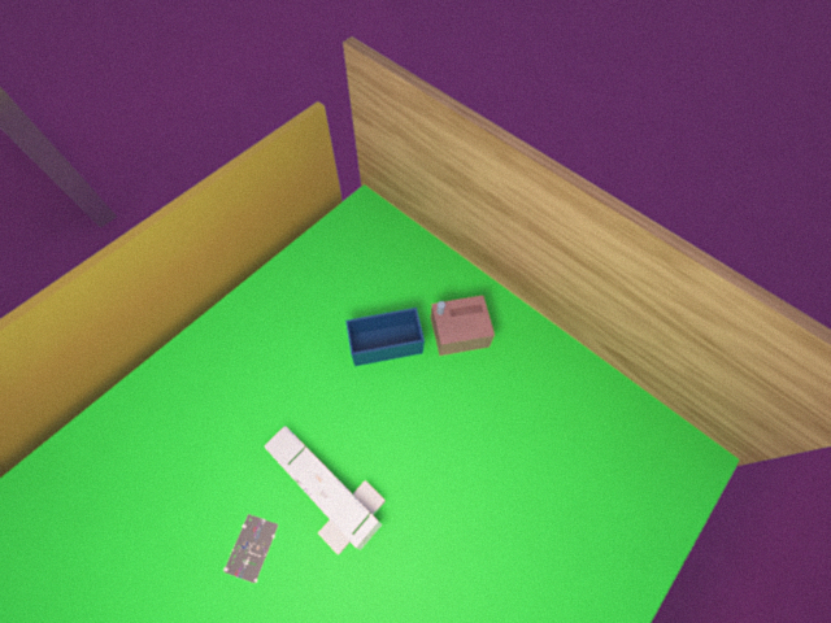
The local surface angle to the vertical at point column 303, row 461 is 78°.
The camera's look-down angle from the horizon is 64°.
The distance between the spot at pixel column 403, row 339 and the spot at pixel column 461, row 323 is 4.7 inches.
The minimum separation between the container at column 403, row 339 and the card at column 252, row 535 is 11.2 inches.
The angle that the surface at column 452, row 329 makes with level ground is 0°.
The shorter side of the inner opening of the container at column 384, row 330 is 2.4 inches.
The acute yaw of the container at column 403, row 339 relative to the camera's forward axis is 76°.
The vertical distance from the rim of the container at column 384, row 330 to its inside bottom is 2.3 inches.
